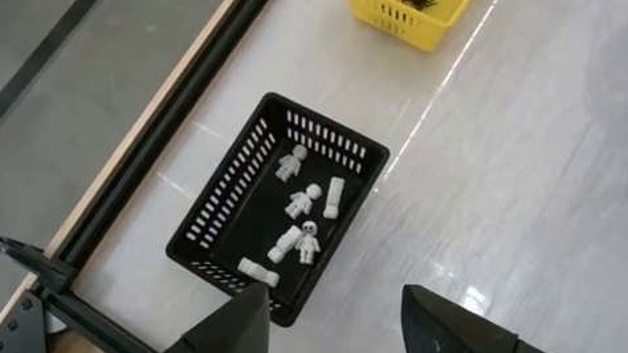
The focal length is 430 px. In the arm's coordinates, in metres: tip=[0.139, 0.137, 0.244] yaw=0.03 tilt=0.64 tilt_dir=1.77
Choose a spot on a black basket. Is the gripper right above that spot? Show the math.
Black basket: at (268, 205)
Spot straight below the gripper: (351, 336)
Offset right in the image ≈ -0.069 m
Offset up in the image ≈ 0.112 m
Image right, in the arm's axes = (cos(yaw), sin(yaw)) = (cos(0.03), sin(0.03)) = (1.000, 0.030)
Image up, in the arm's axes = (-sin(yaw), cos(yaw)) = (-0.030, 1.000)
Move = offset right * image right + offset up * image up = -0.069 * (1.000, 0.030) + 0.112 * (-0.030, 1.000) = (-0.072, 0.110) m
Goal = tip + move = (0.139, 0.137) + (-0.072, 0.110) = (0.067, 0.247) m
Length of the move = sqrt((-0.072)^2 + 0.110^2) = 0.131 m
Lined up (within 0.02 m)? 0.131 >= 0.02, so no
